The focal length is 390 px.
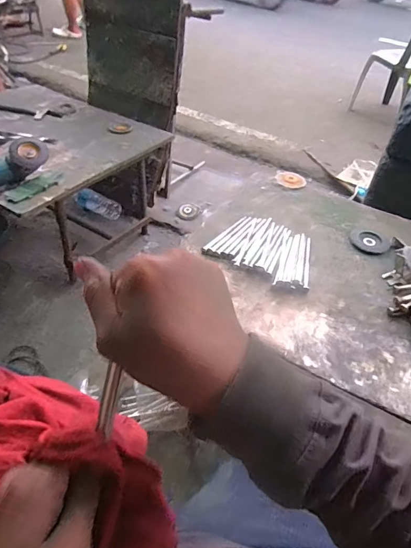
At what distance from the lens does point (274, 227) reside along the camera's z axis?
95.4 cm

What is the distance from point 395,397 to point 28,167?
1.02 m

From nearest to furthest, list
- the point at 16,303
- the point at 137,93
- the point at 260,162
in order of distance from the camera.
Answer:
the point at 16,303, the point at 137,93, the point at 260,162

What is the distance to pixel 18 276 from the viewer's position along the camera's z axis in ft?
4.43

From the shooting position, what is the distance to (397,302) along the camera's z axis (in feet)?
2.59

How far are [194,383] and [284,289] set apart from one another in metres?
0.63

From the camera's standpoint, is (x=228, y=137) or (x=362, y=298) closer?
(x=362, y=298)

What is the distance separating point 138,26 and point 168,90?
0.24 metres

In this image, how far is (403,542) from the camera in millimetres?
228

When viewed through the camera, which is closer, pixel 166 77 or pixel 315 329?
pixel 315 329

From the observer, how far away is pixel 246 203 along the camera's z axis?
1057mm

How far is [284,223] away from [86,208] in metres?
0.98

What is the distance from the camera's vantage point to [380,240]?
3.122 feet

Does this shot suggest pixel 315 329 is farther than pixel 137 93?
No

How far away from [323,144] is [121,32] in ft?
4.78

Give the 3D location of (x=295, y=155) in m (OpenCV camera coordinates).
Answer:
(0.550, -0.727, 2.325)

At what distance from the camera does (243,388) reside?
22.1cm

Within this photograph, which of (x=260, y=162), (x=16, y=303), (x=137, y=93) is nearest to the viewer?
(x=16, y=303)

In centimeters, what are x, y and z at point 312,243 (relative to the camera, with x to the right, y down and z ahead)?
(25.8, -7.5, 93.6)

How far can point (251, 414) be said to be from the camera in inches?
8.80

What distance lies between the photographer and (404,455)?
0.777 feet

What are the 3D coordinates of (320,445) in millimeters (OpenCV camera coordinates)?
(63, 93, 221)

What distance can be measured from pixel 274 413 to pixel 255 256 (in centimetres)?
66.0
